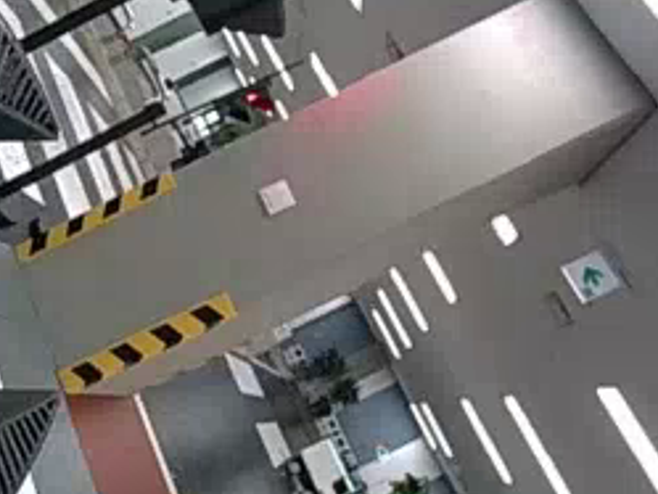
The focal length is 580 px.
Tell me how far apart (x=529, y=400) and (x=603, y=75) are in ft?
13.660

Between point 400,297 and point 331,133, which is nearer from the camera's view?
point 331,133

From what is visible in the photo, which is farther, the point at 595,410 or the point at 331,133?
the point at 595,410

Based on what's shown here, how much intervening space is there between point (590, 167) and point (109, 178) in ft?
12.344

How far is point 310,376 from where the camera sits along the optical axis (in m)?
10.192

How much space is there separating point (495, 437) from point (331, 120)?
6.667 m

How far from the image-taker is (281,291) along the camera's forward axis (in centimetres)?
244.8

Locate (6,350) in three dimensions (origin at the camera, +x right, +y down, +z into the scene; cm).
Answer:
(-119.9, 38.4, 198.7)

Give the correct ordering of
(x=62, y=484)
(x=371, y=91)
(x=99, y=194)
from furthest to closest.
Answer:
1. (x=99, y=194)
2. (x=371, y=91)
3. (x=62, y=484)

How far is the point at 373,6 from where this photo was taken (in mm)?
4835

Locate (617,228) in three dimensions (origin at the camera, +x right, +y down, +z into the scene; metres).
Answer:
(1.468, -0.092, 3.170)

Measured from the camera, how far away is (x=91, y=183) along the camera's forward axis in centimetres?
430.5

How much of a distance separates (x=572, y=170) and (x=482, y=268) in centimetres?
254.6

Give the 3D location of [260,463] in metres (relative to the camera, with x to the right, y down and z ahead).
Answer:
(-0.721, 2.250, 5.843)

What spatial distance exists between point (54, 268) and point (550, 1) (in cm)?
248.1

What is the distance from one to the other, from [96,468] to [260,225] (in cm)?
127.3

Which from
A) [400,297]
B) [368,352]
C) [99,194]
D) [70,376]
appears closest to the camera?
[70,376]

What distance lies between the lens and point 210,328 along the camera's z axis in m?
2.463

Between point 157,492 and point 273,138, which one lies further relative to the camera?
point 157,492

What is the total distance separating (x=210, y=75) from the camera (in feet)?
34.219

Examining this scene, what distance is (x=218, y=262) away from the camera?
238.9 centimetres

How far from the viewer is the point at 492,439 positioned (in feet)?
26.922

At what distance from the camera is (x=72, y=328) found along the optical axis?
7.653ft
